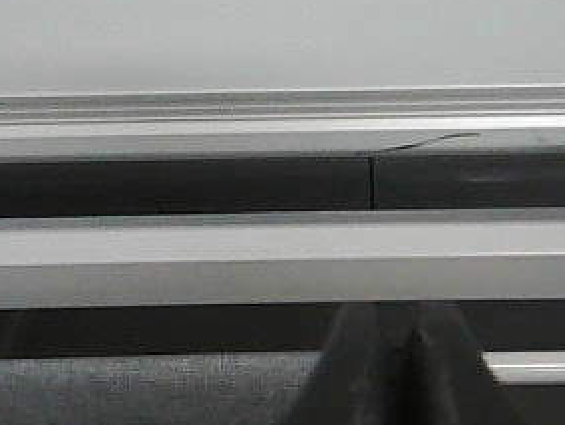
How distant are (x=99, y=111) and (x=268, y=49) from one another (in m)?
0.050

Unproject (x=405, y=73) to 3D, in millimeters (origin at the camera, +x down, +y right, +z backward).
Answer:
(-37, 33, -262)

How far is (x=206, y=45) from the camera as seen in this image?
0.264 m

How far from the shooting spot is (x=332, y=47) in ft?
0.853

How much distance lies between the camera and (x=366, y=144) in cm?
26.3

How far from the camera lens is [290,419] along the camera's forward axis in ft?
0.287

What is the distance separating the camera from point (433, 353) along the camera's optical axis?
98 millimetres

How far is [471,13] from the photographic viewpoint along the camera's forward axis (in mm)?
247

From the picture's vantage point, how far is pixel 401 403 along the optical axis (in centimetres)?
9.7

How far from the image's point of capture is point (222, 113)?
0.899 feet

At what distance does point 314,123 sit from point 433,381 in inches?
7.22

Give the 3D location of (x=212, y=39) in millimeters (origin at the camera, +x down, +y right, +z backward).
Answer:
(-46, -19, -263)

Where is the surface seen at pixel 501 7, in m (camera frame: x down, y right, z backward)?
(-0.052, 0.056, -0.245)

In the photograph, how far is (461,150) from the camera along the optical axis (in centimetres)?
26.4
